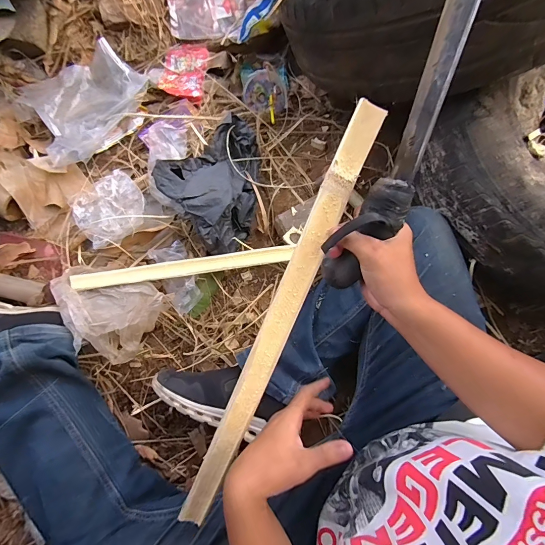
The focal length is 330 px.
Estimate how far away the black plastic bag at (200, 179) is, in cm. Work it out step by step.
Opposite edges: (174, 160), (232, 252)
Real span: about 20.6 cm
Span in pixels = sqrt((232 - 174)^2 + (252 - 160)^2) = 109 px
Distance = focal length * real span / span in pixels = 330 * 20.6 / 109 = 62.4 cm
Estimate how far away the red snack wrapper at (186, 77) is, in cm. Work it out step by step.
Opposite edges: (194, 44), (179, 97)
Real span: about 12.4 cm
Span in pixels = sqrt((194 - 179)^2 + (97 - 44)^2) = 55 px
Distance = focal length * real span / span in pixels = 330 * 12.4 / 55 = 74.4 cm
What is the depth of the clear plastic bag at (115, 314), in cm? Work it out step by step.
Opposite edges: (54, 299), (167, 299)
Real span: about 20.2 cm
Span in pixels = 167 - 54 = 113 px
Distance = focal length * real span / span in pixels = 330 * 20.2 / 113 = 59.0 cm
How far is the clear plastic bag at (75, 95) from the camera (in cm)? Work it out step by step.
Opposite edges: (46, 149), (147, 84)
Real span: about 26.1 cm
Span in pixels = sqrt((147 - 46)^2 + (149 - 84)^2) = 120 px
Distance = focal length * real span / span in pixels = 330 * 26.1 / 120 = 71.8 cm
